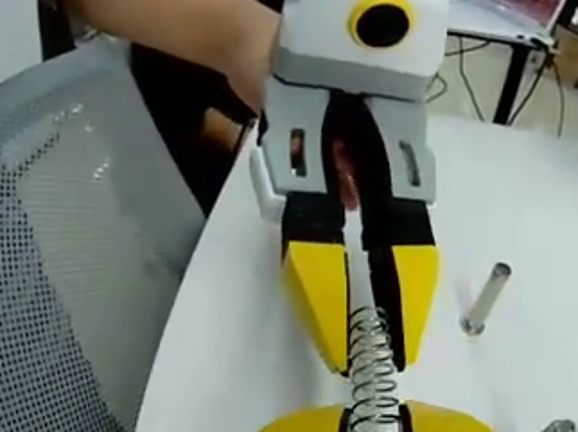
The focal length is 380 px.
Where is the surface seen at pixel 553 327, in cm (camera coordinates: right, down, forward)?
(19.2, 8.1, 22.1)

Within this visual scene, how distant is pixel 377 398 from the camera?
0.388 feet

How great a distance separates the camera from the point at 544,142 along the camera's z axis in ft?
1.59

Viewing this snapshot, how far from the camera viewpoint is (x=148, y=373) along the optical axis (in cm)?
23.1

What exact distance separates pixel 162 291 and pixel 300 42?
0.20 metres

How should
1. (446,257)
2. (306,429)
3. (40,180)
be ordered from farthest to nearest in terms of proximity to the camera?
(446,257)
(40,180)
(306,429)

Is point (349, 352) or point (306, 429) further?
point (349, 352)

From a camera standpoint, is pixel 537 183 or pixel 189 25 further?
pixel 537 183

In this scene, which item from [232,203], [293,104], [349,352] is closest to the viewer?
[349,352]

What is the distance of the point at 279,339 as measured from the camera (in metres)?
0.23

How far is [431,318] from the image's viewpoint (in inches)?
9.32

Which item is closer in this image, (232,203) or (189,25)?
(189,25)

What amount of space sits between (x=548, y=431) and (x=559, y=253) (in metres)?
0.22

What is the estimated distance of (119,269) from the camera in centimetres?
24.2

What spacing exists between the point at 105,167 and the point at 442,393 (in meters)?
0.26

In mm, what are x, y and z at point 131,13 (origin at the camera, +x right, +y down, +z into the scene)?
(-123, -149, 237)

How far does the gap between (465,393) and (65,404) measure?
23.6 centimetres

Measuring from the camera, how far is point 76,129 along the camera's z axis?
0.22 meters

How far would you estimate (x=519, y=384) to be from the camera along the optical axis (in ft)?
0.62

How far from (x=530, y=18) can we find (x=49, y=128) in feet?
2.13

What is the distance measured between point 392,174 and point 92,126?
202 millimetres

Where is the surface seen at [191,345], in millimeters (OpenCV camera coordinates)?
(-64, 79, 225)

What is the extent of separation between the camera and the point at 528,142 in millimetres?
476
